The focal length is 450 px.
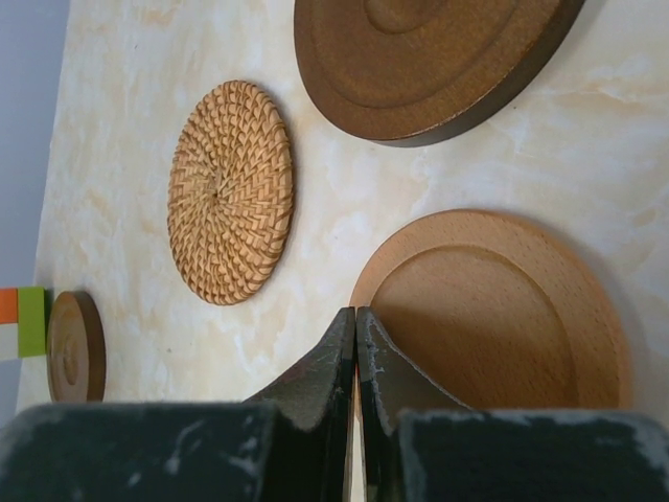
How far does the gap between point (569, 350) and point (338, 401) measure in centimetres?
6.2

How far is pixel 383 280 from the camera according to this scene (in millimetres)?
146

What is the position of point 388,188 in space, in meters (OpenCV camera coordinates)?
(0.019, -0.021, 0.153)

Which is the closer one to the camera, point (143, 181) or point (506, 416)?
point (506, 416)

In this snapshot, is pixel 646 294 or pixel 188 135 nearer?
pixel 646 294

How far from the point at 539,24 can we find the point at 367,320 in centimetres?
8.8

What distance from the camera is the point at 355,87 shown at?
15.3 cm

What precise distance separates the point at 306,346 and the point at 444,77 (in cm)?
11.2

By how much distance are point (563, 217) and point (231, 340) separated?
0.162 m

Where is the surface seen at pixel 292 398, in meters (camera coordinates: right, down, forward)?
(-0.007, 0.025, 0.076)

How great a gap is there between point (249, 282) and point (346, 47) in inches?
4.08

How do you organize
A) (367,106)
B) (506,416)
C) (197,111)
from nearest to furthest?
1. (506,416)
2. (367,106)
3. (197,111)

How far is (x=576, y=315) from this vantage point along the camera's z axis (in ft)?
0.336

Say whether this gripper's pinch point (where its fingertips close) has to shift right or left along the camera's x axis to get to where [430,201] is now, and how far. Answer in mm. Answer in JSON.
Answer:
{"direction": "right", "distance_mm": 22}

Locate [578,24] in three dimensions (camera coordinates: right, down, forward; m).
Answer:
(0.062, -0.058, 0.110)

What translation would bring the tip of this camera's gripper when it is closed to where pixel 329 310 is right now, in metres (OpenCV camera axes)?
(-0.010, 0.001, 0.024)

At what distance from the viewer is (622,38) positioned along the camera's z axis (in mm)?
102

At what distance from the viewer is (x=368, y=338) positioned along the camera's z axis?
0.112m

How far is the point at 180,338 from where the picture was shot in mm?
259

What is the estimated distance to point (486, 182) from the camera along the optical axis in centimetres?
12.7

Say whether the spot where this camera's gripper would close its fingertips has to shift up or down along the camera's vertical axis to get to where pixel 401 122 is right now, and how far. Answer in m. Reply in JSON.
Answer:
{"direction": "up", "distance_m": 0.061}

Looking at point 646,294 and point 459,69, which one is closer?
point 646,294

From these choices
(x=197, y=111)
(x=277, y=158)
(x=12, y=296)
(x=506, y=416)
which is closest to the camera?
(x=506, y=416)

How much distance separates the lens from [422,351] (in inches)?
5.32

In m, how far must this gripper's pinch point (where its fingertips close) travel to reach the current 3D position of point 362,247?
0.026

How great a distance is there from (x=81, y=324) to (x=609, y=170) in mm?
361

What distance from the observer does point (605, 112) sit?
10.4 cm
